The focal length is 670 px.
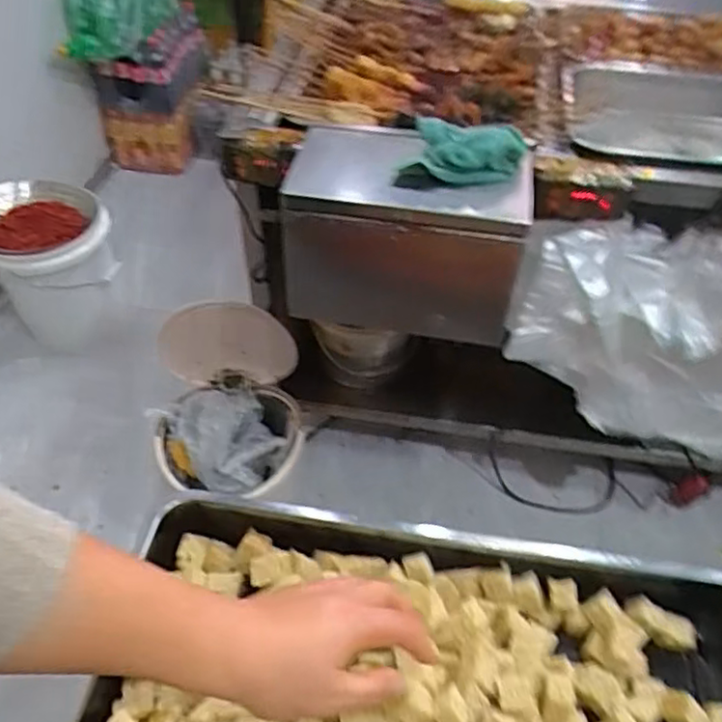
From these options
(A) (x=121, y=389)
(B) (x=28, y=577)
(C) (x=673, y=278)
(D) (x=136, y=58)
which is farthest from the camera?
(D) (x=136, y=58)

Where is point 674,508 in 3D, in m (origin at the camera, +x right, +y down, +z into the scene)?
(0.714, 0.335, 1.521)

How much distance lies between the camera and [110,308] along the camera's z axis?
196.6cm

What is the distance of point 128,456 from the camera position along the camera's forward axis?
160.9cm

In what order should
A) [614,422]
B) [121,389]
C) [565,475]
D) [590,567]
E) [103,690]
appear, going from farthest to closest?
[121,389] → [565,475] → [614,422] → [590,567] → [103,690]

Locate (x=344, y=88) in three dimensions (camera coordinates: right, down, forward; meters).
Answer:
(-0.026, -0.416, 1.020)

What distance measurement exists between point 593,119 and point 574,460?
0.761m

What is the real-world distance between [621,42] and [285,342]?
2.527 feet

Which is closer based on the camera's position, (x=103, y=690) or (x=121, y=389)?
(x=103, y=690)

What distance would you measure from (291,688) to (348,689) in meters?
0.040

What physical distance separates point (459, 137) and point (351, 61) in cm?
34.9

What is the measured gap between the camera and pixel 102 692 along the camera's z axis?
576 millimetres

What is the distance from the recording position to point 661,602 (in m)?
0.650

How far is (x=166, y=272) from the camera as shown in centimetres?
199.2

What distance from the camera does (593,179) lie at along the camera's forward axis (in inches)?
36.07

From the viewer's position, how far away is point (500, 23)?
1233mm

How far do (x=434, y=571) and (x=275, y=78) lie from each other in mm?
848

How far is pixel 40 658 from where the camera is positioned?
0.355 meters

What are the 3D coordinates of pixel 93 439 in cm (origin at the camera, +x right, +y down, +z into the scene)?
(-65.2, 19.2, 162.6)

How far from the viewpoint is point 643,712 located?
57.4cm

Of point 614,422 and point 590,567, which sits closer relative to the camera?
point 590,567

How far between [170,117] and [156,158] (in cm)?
17.4
